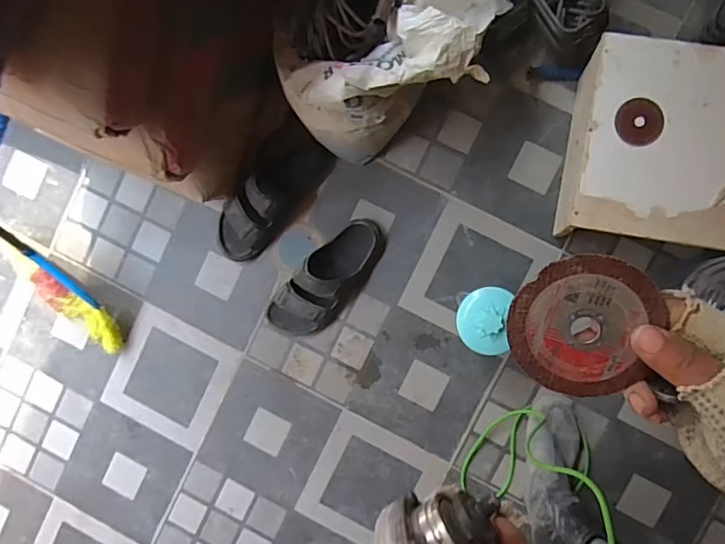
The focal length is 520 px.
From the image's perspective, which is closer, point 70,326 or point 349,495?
point 349,495

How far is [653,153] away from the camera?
809 mm

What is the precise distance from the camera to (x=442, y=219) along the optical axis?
3.552 feet

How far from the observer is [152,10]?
76.6 cm

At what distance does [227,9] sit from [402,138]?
1.310 feet

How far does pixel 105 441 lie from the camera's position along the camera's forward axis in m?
1.281

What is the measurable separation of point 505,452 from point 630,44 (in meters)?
0.807

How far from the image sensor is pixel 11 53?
701 mm

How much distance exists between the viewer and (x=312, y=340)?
114.7 cm

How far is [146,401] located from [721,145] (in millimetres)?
1277

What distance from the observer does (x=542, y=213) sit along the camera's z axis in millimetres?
1042

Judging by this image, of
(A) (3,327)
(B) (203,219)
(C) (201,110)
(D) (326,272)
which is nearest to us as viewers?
(C) (201,110)

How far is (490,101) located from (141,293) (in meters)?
0.887

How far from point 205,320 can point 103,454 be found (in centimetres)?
41.4

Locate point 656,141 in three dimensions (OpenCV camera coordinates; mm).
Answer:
(488, -215, 807)

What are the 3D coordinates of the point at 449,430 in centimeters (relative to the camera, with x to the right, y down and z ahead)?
(19.1, 34.1, 108.7)

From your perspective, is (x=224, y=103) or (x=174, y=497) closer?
(x=224, y=103)

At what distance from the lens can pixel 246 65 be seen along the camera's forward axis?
954 millimetres

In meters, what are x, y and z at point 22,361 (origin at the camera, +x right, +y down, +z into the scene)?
(-0.805, 0.217, 1.334)

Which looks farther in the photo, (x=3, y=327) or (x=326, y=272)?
(x=3, y=327)

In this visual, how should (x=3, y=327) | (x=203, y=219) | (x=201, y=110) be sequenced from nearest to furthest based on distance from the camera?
(x=201, y=110) < (x=203, y=219) < (x=3, y=327)

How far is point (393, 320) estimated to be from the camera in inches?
43.63

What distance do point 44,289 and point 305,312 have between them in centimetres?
61.5
